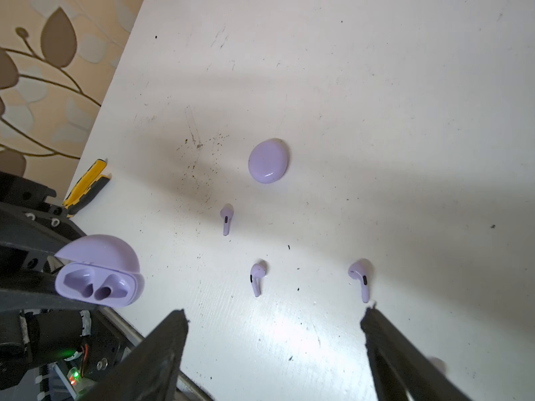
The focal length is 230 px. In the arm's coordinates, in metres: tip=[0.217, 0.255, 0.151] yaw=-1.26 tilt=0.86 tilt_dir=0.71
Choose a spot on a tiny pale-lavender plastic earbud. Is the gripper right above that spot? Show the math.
Tiny pale-lavender plastic earbud: pixel (356, 270)
Spot straight below the gripper: (333, 293)
Offset right in the image: about 0.025 m
Offset up in the image: about 0.018 m
Image right, in the arm's axes = (cos(yaw), sin(yaw)) = (cos(-1.26), sin(-1.26)) = (0.306, -0.952)
Image up, in the arm's axes = (-sin(yaw), cos(yaw)) = (0.952, 0.306)
Move = offset right * image right + offset up * image up = 0.025 * (0.306, -0.952) + 0.018 * (0.952, 0.306) = (0.025, -0.018) m
Target = tip + move = (0.217, 0.255) + (0.025, -0.018) = (0.242, 0.237) m
Distance to move = sqrt(0.025^2 + (-0.018)^2) = 0.031 m
Lined up (within 0.02 m)? 0.031 >= 0.02, so no
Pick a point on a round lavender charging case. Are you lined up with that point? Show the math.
Round lavender charging case: pixel (269, 155)
Spot straight below the gripper: (333, 293)
Offset right in the image: about -0.057 m
Offset up in the image: about 0.140 m
Image right, in the arm's axes = (cos(yaw), sin(yaw)) = (cos(-1.26), sin(-1.26)) = (0.306, -0.952)
Image up, in the arm's axes = (-sin(yaw), cos(yaw)) = (0.952, 0.306)
Move = offset right * image right + offset up * image up = -0.057 * (0.306, -0.952) + 0.140 * (0.952, 0.306) = (0.116, 0.097) m
Target = tip + move = (0.217, 0.255) + (0.116, 0.097) = (0.333, 0.352) m
Distance to move = sqrt(0.116^2 + 0.097^2) = 0.151 m
Lined up (within 0.02 m)? 0.151 >= 0.02, so no
